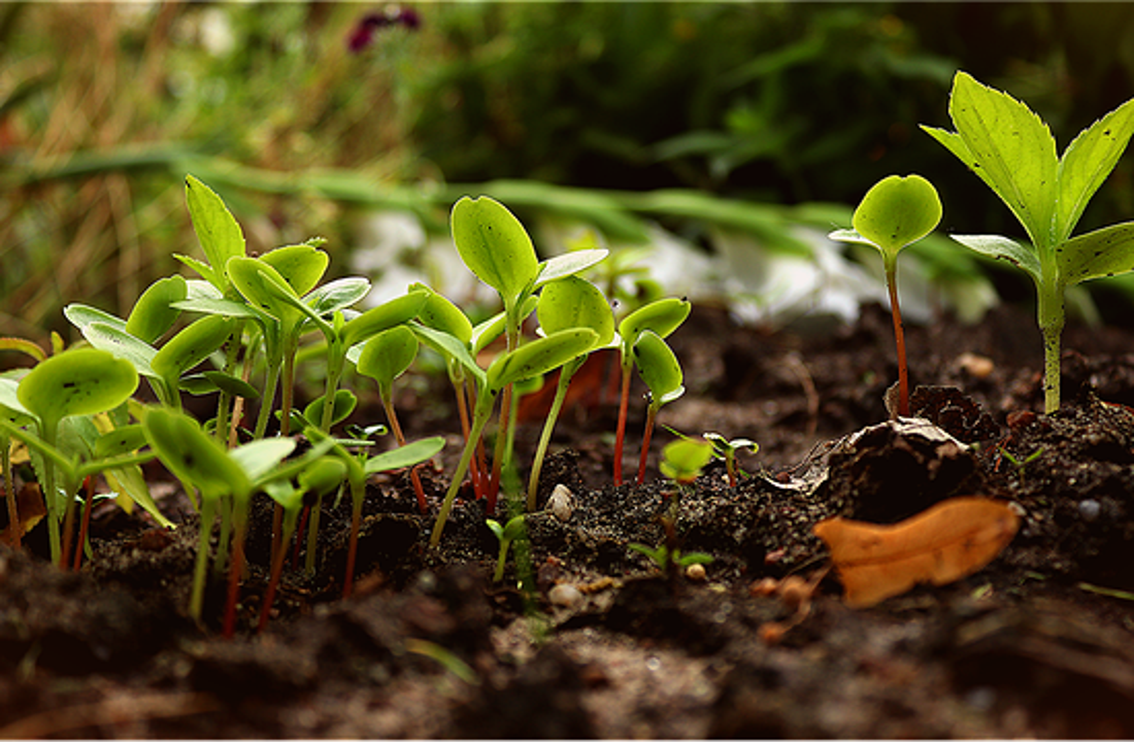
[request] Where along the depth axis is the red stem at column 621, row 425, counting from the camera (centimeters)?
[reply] Roughly 27.0 cm from the viewpoint.
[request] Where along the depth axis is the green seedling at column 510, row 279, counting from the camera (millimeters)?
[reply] 229 mm, roughly.
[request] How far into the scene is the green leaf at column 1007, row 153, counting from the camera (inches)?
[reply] Around 8.8 in.
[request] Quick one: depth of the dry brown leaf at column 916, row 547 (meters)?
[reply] The camera is 0.195 m from the dry brown leaf at column 916, row 547.
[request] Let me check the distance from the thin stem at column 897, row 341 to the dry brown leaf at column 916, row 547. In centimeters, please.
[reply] 5.4 cm
